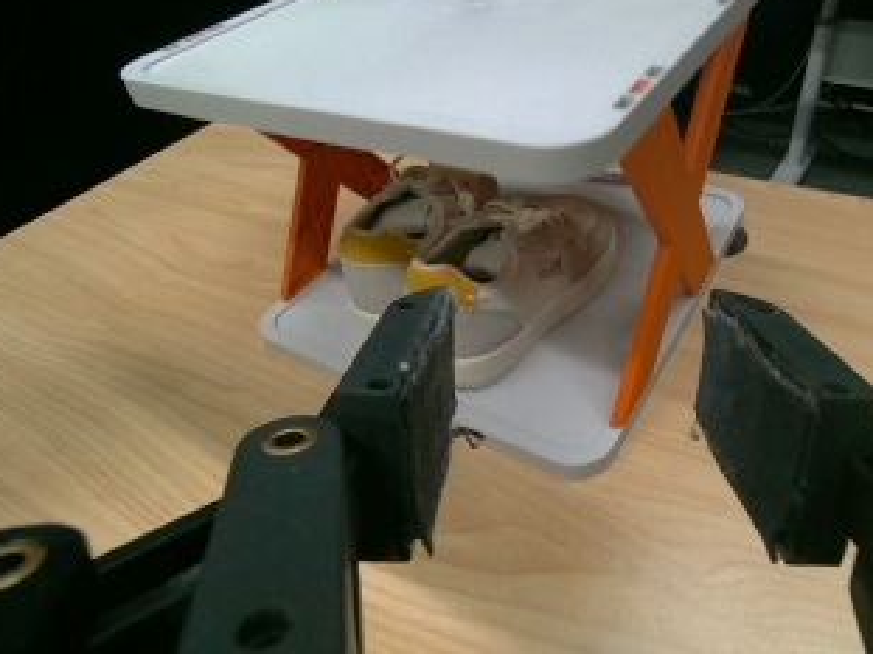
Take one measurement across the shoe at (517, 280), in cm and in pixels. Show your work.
Physical span ≈ 7.6 cm
Edges: (464, 219), (554, 323)
Span in the image = √((554 - 464)² + (323 - 219)²) = 138 px
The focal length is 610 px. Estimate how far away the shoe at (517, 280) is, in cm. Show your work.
Depth = focal length × physical span / span in the image = 610 × 7.6 / 138 = 33.6 cm
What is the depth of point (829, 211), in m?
0.428
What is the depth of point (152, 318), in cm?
41.7
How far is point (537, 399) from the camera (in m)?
0.317
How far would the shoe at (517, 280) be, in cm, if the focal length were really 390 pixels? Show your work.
Depth = focal length × physical span / span in the image = 390 × 7.6 / 138 = 21.5 cm
